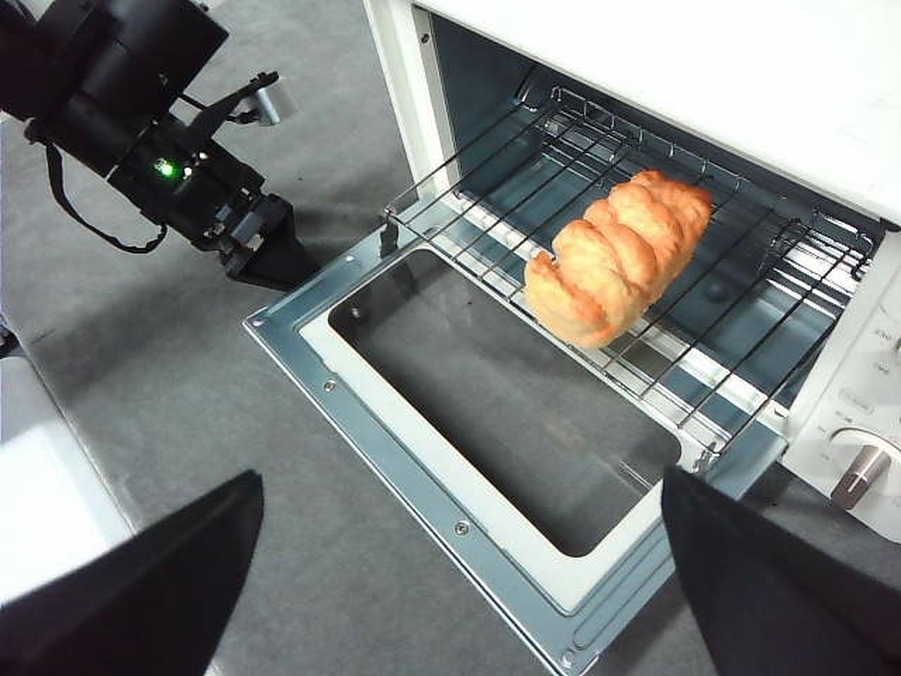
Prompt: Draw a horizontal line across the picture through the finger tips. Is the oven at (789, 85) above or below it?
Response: above

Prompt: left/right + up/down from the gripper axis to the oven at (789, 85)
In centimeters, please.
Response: 11.8 centimeters to the right, then 7.3 centimeters up

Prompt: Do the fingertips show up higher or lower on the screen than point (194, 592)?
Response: higher

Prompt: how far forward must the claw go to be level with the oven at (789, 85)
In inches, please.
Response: 5.7 inches

